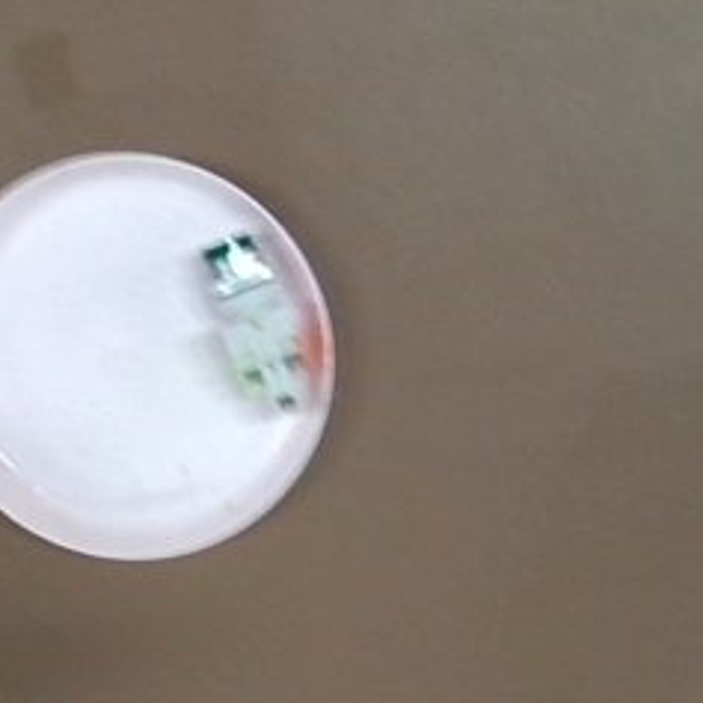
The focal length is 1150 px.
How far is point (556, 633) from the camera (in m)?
0.56
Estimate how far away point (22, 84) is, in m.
0.52
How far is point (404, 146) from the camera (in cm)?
51.8
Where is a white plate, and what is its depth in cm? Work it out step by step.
Pixel: (90, 404)
Opposite edges: (129, 155), (129, 559)
Apparent size = 559 - 155 = 404 px
Actual size: about 18.6 cm
Distance = focal length * actual size / apparent size = 1150 * 18.6 / 404 = 52.9 cm
